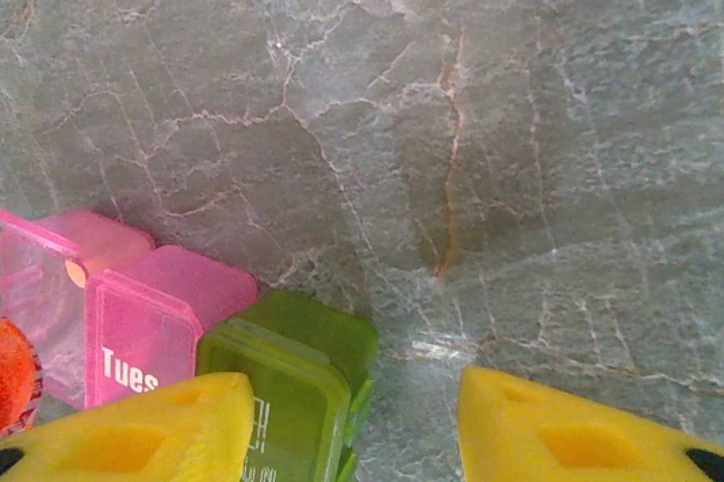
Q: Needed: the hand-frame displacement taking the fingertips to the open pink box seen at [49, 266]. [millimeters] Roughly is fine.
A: left 66 / up 8 / forward 27
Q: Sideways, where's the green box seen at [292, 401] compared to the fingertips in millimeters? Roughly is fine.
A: left 10
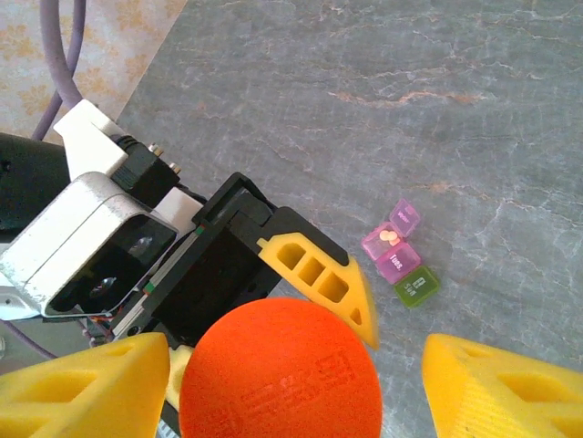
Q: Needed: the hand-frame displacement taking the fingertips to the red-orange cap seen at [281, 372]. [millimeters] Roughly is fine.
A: left 4 / down 1 / back 7
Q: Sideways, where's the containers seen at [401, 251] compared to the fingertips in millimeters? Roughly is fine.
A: right 108
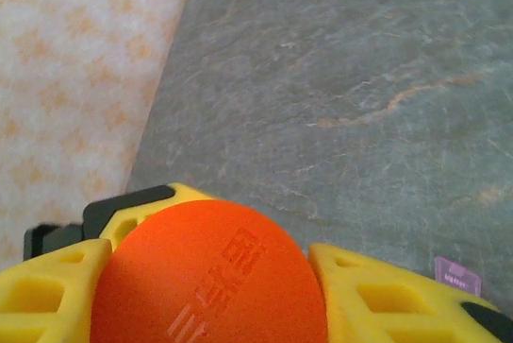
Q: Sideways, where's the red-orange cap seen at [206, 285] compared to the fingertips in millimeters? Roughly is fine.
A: left 2
